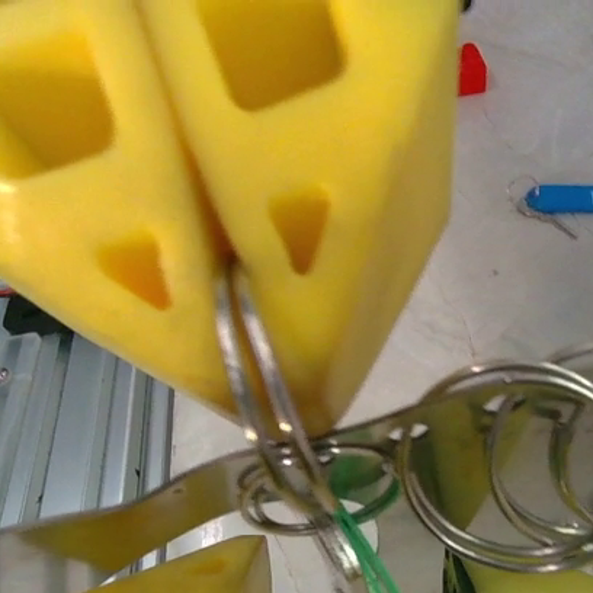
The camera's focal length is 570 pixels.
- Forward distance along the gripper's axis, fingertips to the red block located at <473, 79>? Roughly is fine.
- 15 in
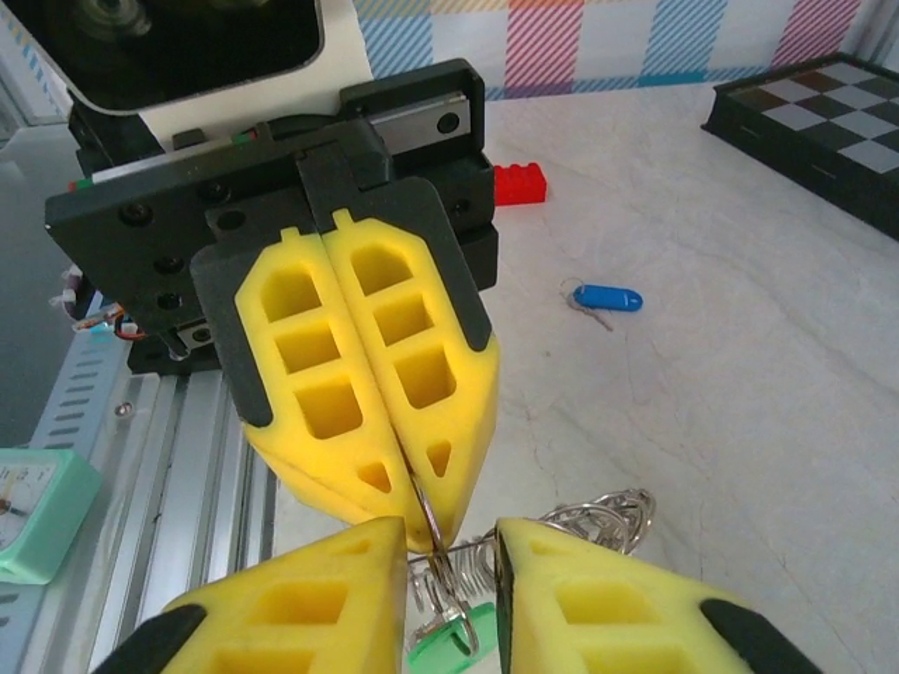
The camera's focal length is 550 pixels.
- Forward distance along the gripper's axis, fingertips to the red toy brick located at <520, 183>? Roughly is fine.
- 16 in
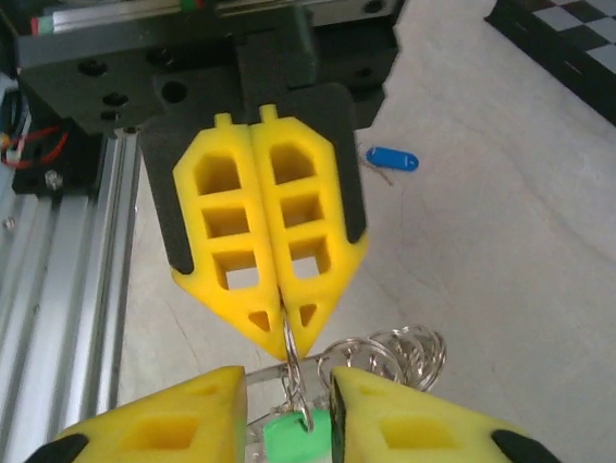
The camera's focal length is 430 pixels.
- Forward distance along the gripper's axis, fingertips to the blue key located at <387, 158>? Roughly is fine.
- 12 in
